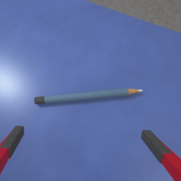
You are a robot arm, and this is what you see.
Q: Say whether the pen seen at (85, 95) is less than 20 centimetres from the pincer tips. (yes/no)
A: Yes.
